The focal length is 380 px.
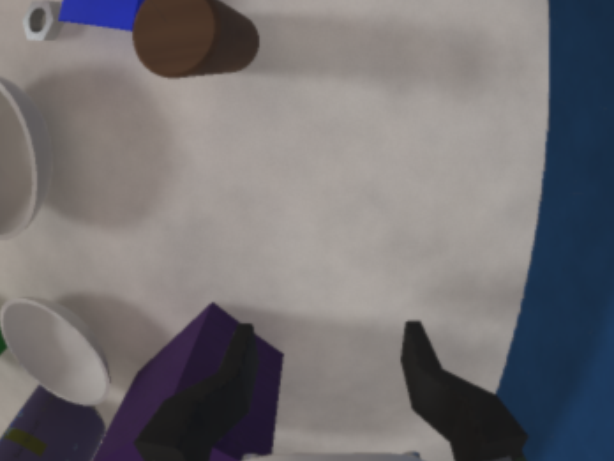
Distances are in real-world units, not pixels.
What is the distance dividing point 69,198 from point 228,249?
9.1cm

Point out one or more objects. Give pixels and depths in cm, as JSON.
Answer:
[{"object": "block", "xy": [193, 370], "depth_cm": 15.3}, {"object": "bowl", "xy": [55, 348], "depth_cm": 21.9}, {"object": "cylinder", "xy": [193, 34], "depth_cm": 8.5}, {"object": "nut", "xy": [36, 20], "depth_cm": 13.4}]

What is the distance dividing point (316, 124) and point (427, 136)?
49 mm

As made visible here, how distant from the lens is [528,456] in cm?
53.5

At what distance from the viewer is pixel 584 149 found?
1.286 ft

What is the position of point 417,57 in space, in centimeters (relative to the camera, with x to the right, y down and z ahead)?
(4.6, -7.1, 14.2)

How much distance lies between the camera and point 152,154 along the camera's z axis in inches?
6.47

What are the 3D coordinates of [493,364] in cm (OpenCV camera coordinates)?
(11.5, 8.8, 21.2)

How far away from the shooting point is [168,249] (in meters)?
0.185

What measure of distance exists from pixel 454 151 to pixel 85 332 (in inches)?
8.46

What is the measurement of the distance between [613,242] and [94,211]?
503 millimetres

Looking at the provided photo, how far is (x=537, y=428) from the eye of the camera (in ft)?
1.703

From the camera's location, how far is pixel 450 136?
156 mm

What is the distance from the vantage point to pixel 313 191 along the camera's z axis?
16.9cm

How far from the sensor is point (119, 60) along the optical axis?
147mm
